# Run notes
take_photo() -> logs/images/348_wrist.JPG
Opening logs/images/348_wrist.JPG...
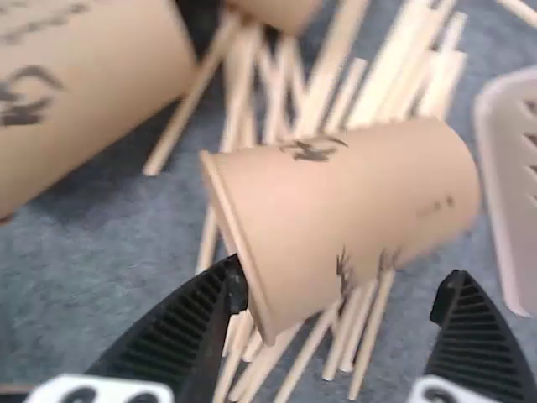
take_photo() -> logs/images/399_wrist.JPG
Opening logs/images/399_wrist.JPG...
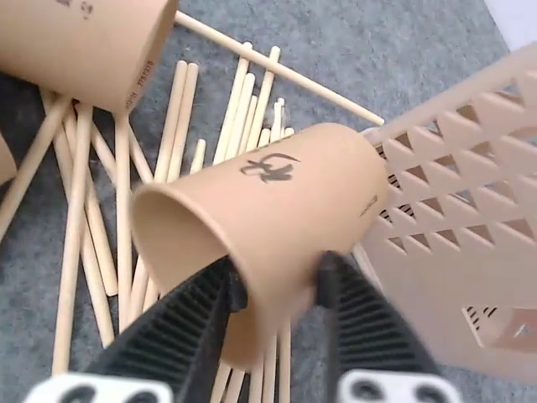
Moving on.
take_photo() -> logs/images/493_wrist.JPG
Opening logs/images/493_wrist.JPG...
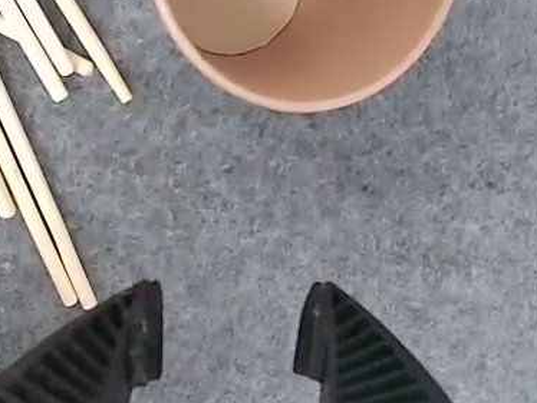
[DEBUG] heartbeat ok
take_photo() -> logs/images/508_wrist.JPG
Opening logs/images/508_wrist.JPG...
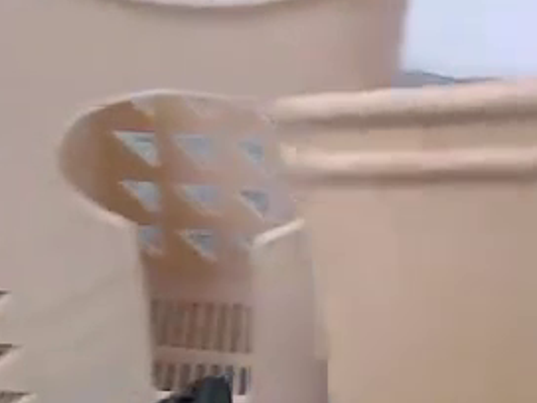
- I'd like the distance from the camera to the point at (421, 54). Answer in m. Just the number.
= 0.465
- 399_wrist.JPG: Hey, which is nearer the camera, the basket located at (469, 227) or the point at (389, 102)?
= basket located at (469, 227)
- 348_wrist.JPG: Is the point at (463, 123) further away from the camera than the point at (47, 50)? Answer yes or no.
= yes
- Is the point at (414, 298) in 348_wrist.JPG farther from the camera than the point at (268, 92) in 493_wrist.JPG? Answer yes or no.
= yes
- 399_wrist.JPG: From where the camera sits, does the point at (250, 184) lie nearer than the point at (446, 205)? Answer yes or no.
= yes
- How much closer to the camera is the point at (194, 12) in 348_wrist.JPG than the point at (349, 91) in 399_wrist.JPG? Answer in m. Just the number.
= 0.083
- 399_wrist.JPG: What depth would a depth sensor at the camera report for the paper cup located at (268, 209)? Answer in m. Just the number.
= 0.122
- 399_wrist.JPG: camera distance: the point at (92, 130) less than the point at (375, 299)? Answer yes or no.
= no
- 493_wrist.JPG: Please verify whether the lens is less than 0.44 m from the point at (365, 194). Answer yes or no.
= yes
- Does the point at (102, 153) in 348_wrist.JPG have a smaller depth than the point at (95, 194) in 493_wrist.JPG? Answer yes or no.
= yes
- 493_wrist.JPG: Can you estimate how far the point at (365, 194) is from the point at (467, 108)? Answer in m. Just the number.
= 0.054
